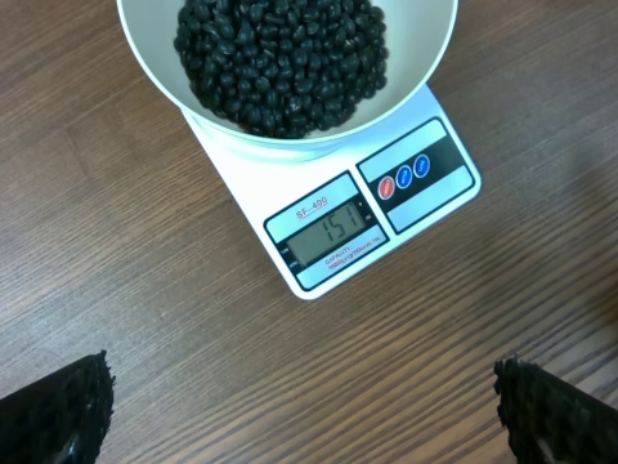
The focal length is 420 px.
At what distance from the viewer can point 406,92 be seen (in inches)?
8.32

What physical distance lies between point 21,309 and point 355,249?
231 mm

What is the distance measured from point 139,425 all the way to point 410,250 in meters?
0.221

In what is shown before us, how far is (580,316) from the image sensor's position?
0.300 metres

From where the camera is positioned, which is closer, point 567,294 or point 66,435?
point 66,435

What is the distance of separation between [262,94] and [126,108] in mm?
115

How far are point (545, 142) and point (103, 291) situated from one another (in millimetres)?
337

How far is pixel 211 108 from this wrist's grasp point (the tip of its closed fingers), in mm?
195

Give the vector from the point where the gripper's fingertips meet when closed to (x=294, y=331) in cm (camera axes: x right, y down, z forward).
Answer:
(-1.1, 3.5, 19.6)

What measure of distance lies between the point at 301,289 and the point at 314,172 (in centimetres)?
7.8

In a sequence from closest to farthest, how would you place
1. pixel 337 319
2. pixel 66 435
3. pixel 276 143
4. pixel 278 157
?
pixel 66 435 < pixel 276 143 < pixel 278 157 < pixel 337 319

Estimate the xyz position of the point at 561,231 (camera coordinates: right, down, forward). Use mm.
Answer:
(187, -1, 305)

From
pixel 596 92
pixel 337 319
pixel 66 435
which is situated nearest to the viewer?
pixel 66 435

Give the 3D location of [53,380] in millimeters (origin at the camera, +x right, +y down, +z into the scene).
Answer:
(-48, 28, 79)

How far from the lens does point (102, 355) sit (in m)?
0.283

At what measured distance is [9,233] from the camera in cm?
28.8

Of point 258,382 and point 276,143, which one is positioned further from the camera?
point 258,382

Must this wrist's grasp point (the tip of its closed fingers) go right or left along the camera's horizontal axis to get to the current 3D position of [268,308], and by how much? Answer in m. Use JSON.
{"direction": "left", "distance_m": 0.029}

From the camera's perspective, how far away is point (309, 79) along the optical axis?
9.71 inches

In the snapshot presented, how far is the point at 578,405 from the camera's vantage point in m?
0.071

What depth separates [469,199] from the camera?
30.3cm

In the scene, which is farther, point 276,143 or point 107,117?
point 107,117

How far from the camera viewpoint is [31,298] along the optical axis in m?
0.285

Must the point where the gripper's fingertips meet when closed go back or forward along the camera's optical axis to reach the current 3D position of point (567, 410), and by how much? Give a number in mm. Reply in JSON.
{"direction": "back", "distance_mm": 21}

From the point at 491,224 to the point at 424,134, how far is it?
0.277 ft

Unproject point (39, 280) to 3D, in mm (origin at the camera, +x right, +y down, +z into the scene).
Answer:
(-185, 33, 286)

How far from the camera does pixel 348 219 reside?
27.9 cm
